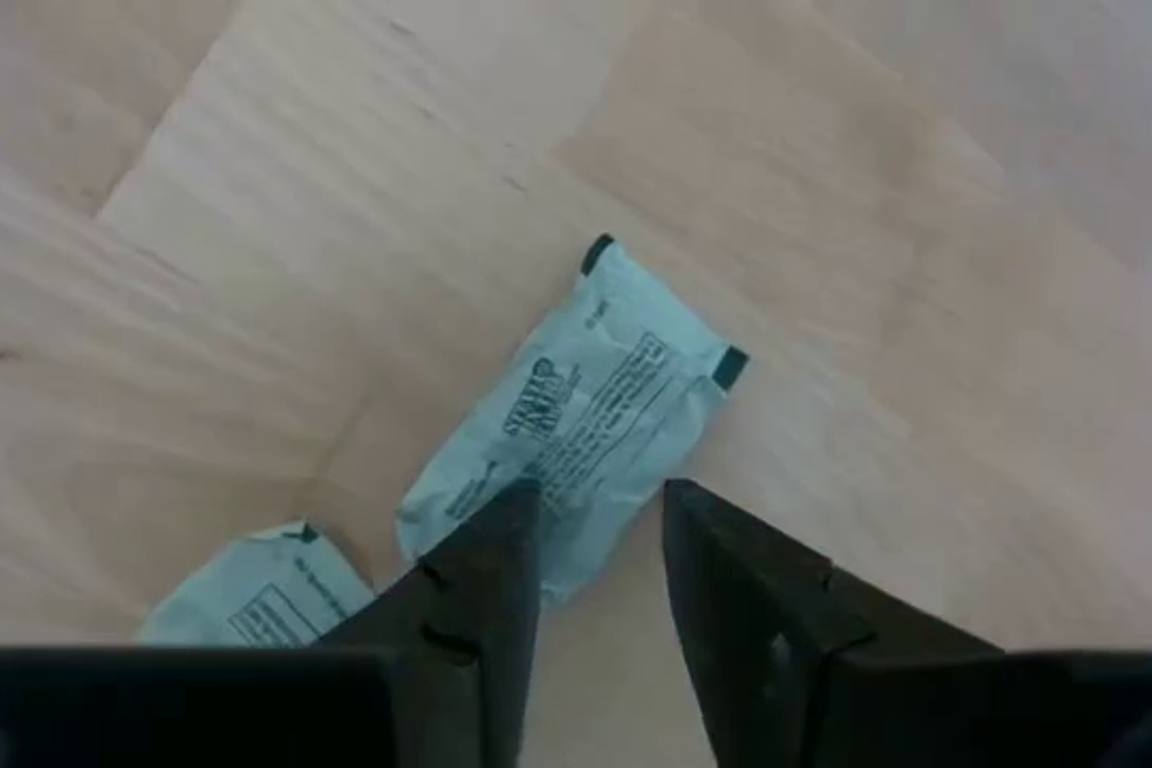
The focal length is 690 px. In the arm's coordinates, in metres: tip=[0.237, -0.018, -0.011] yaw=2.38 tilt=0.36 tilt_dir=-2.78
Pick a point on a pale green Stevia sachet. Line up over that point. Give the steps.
Pale green Stevia sachet: at (579, 417)
Where the gripper would land: (599, 505)
Offset right in the image: about -0.003 m
Offset up in the image: about 0.014 m
Image right, in the arm's axes = (cos(yaw), sin(yaw)) = (cos(2.38), sin(2.38)) = (-0.724, 0.690)
Image up, in the arm's axes = (-sin(yaw), cos(yaw)) = (-0.690, -0.724)
Move = offset right * image right + offset up * image up = -0.003 * (-0.724, 0.690) + 0.014 * (-0.690, -0.724) = (-0.007, -0.012) m
Target = tip + move = (0.237, -0.018) + (-0.007, -0.012) = (0.230, -0.030) m
Length of the move = sqrt((-0.007)^2 + (-0.012)^2) = 0.014 m
Lined up already (within 0.02 m)? 0.014 < 0.02, so yes
